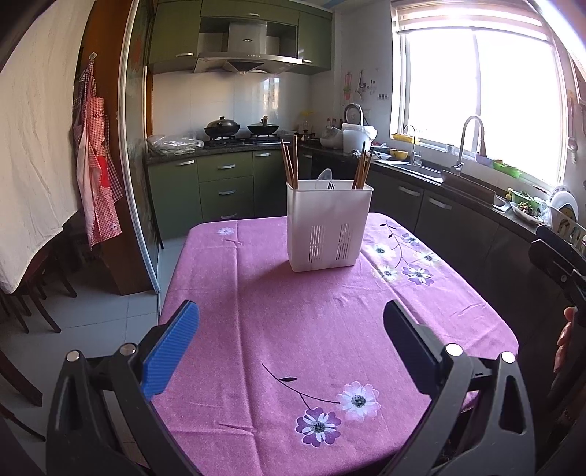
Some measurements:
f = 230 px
**Question:** Which is closer to the camera if you compare the spot at pixel (244, 174) and the spot at pixel (341, 151)?
**Answer:** spot at pixel (341, 151)

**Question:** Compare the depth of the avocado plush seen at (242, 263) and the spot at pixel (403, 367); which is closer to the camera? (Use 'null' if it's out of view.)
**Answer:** null

**Question:** Find a sink tap and give the pixel. (Use 'null' if it's out of view.)
**Answer:** (463, 137)

**Question:** Does this frame include the white slotted utensil holder?
**Answer:** Yes

**Question:** What distance is there between the spot at pixel (186, 243) and the spot at pixel (180, 139)? Measure in cm. Number only.
**Answer:** 146.1

